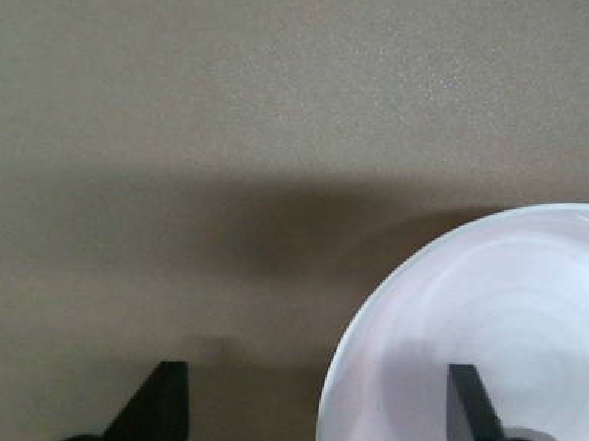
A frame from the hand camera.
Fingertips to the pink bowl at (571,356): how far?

It's 79 mm.

